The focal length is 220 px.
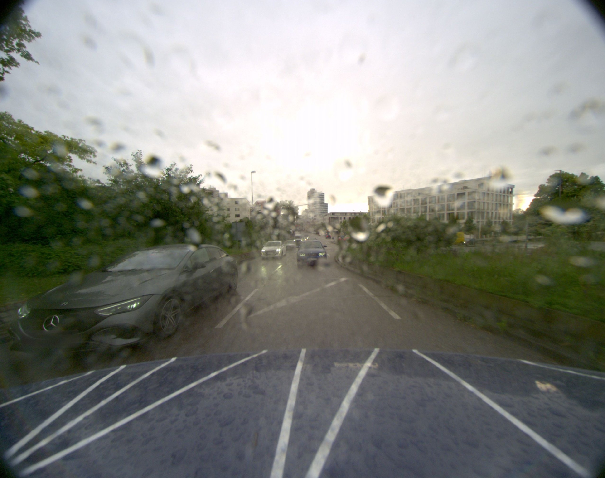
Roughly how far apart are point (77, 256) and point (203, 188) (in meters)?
7.23

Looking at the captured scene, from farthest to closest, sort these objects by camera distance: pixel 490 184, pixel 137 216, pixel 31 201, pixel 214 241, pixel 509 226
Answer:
pixel 490 184 > pixel 509 226 > pixel 214 241 > pixel 137 216 > pixel 31 201

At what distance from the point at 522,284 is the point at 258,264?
13053mm

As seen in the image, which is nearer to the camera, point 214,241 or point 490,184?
point 214,241

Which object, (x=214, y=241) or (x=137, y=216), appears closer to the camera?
(x=137, y=216)

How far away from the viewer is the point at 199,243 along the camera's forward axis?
14569mm

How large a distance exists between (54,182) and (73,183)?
1.91 feet

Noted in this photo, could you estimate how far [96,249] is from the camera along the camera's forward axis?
8.12 metres

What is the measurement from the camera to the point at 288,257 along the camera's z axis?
18.8m

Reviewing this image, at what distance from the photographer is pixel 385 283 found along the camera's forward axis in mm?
6246

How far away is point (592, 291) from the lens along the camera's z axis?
335 centimetres

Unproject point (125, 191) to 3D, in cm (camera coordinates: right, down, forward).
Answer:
(-823, -221, 1021)

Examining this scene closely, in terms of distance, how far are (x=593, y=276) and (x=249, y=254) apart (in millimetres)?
18488

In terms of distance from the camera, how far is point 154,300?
3301 mm

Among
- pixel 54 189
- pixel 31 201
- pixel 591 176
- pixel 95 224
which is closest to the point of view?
pixel 31 201

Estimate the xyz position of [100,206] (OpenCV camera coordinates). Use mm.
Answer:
(-9917, -1609, 10763)

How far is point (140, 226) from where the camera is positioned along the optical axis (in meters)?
10.6

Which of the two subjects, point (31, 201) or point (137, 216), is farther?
point (137, 216)

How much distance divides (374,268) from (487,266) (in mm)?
3432

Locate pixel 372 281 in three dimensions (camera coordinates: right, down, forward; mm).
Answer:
(2409, 1457, 7367)

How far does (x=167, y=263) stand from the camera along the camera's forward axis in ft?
18.2

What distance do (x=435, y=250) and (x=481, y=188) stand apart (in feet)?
281

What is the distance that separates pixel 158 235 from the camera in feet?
38.4
